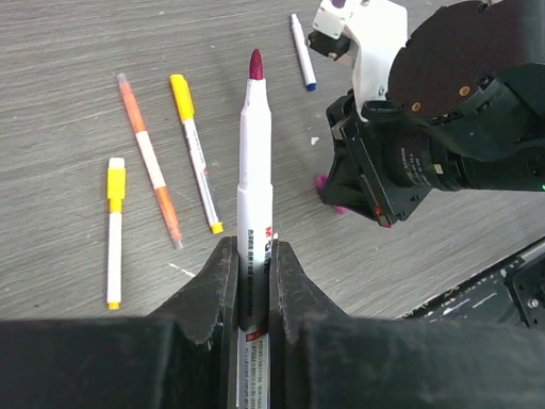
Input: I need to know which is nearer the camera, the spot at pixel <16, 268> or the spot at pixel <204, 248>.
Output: the spot at pixel <16, 268>
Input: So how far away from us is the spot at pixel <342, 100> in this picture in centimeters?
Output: 29.1 cm
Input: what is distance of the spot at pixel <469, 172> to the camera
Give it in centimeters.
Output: 24.4 cm
